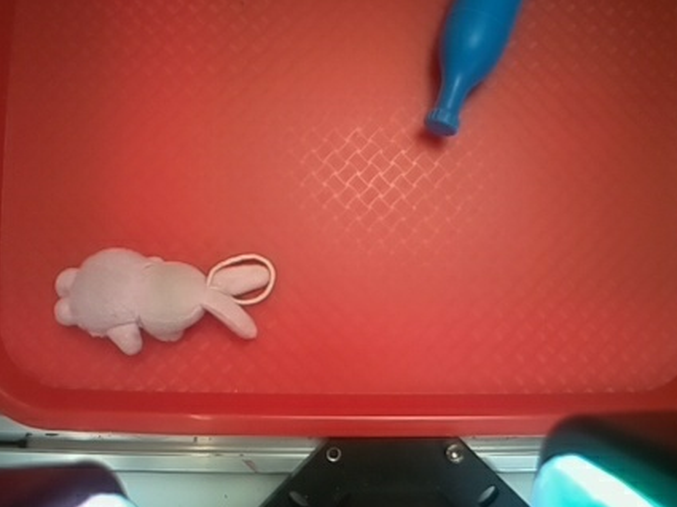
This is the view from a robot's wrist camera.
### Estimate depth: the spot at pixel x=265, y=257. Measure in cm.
27.2 cm

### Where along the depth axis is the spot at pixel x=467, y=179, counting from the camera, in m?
0.279 m

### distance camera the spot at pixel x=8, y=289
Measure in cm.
26.7 cm

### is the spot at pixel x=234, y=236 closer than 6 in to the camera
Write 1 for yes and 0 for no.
0

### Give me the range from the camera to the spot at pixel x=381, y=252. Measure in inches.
10.8 in

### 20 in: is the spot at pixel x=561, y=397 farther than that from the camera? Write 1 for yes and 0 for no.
0

